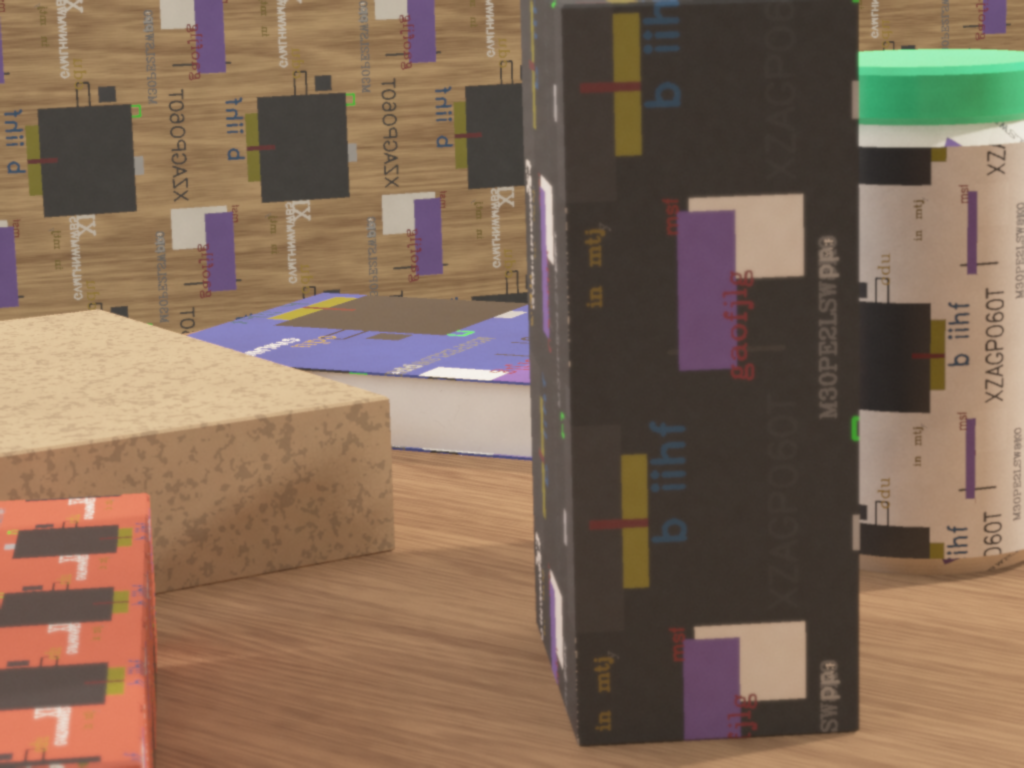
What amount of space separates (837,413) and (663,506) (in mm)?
42

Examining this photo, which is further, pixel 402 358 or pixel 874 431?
pixel 402 358

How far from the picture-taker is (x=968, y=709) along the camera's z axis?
57.6cm

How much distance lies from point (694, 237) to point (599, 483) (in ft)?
0.183

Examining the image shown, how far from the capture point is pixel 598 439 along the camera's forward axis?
0.544 metres

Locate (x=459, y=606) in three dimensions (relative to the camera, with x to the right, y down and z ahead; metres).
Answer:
(-0.014, 0.058, 0.668)

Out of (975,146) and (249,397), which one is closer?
(975,146)

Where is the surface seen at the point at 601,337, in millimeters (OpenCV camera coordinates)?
(19, -10, 540)

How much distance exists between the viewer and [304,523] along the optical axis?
0.707 m

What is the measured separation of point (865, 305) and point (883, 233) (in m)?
0.020

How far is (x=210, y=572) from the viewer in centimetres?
69.4

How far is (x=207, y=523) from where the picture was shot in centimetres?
69.1

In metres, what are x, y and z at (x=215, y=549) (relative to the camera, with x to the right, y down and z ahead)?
(-0.080, 0.044, 0.694)

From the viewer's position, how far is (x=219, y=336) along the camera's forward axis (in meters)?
0.927

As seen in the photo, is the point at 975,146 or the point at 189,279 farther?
the point at 189,279

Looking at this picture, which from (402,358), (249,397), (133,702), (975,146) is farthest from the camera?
(402,358)

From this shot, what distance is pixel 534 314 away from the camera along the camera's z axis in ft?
2.025

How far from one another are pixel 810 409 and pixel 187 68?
3.423 m

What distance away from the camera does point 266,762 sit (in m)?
0.554

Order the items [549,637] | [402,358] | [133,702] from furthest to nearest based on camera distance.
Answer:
[402,358], [549,637], [133,702]

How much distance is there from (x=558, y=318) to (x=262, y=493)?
0.165m

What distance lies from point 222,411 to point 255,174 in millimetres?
3283

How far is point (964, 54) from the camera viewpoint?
697 millimetres
